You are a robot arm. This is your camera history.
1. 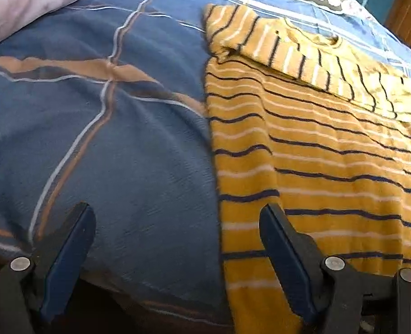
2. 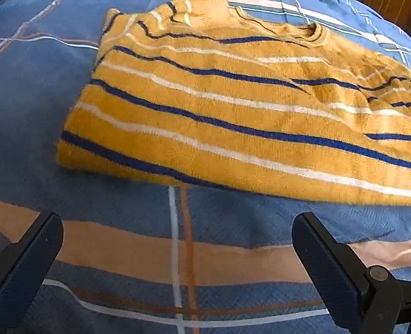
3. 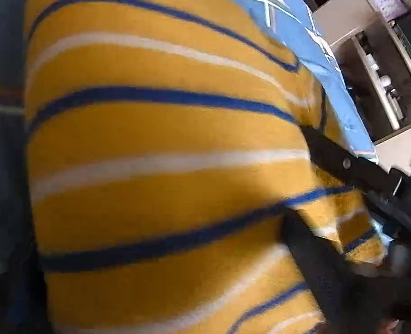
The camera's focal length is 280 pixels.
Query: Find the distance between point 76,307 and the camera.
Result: 6.8cm or so.
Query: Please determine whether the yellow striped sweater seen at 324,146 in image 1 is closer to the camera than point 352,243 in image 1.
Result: No.
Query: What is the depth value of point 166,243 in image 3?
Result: 7.6cm, roughly.
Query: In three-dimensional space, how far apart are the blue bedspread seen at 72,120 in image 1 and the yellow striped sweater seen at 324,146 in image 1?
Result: Around 24.6cm, point to point.
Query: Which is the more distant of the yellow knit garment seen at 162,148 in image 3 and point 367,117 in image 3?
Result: Point 367,117 in image 3 sits farther back.
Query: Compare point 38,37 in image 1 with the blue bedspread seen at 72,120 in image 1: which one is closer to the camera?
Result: the blue bedspread seen at 72,120 in image 1
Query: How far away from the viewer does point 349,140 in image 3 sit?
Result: Roughly 33.1cm from the viewpoint.
